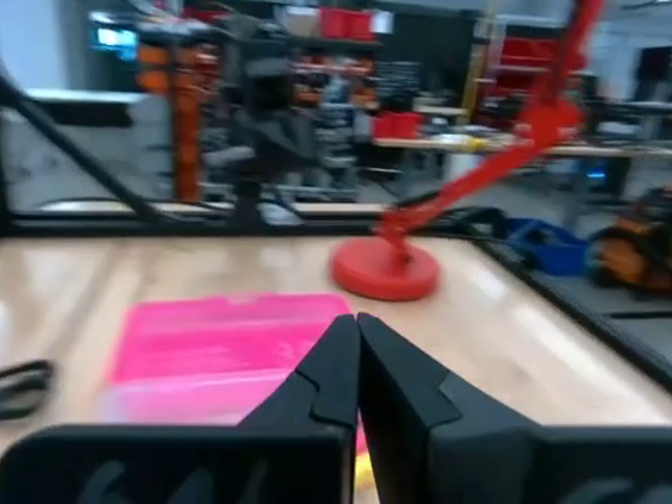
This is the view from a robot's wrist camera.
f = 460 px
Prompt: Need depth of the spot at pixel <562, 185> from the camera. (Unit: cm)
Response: 364

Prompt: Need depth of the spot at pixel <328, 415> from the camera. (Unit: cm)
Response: 6

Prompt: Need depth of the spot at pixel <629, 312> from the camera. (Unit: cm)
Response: 218

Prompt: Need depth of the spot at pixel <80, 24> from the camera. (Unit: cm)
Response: 361

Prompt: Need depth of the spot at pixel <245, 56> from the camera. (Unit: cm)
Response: 48

